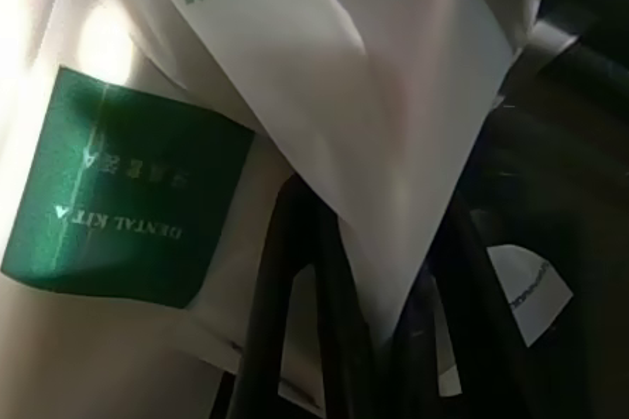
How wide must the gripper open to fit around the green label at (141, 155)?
27mm.

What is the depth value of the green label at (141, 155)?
125mm.

